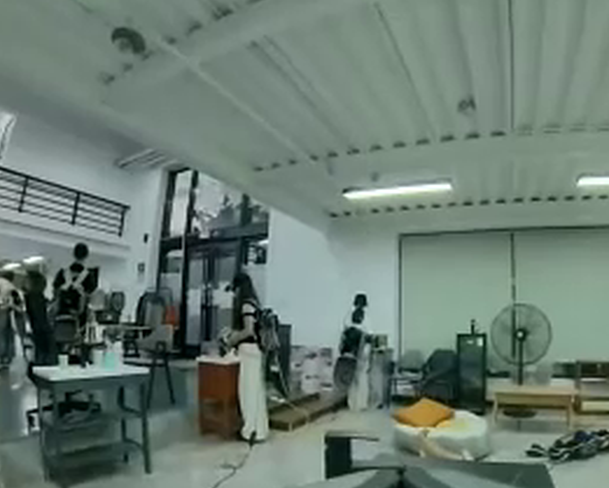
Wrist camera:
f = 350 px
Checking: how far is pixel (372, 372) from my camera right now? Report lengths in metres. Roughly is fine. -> ~4.50 m
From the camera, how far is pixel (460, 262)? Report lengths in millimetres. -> ~4848 mm
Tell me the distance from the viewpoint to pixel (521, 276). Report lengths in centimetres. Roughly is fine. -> ~434 cm
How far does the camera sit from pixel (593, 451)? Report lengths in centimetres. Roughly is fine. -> ~194 cm
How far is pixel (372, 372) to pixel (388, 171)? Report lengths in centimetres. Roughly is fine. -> ~267 cm
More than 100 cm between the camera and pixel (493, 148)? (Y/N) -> Y
